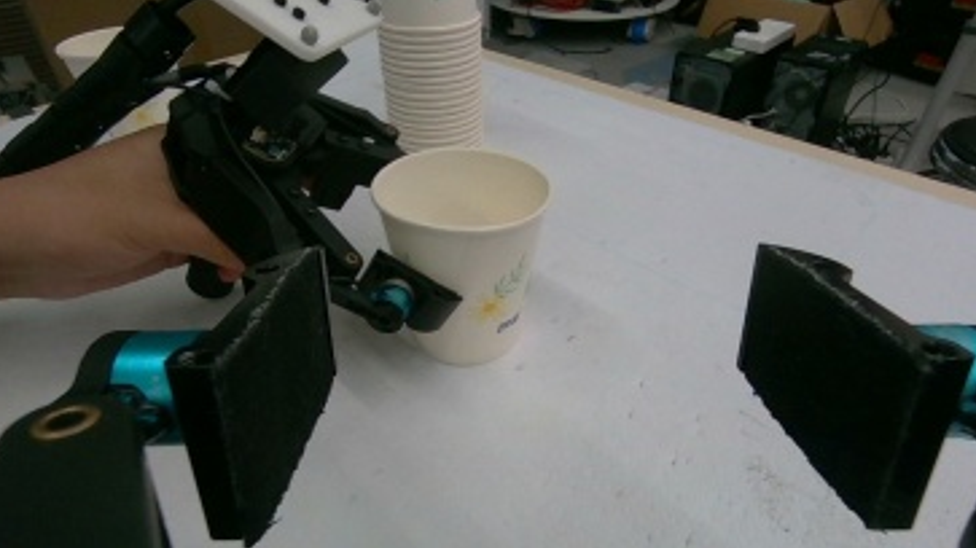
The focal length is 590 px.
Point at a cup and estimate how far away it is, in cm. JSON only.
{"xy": [458, 197], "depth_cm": 27.2}
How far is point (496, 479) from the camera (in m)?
0.226
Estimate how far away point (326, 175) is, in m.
0.275
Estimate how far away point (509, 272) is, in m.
0.242
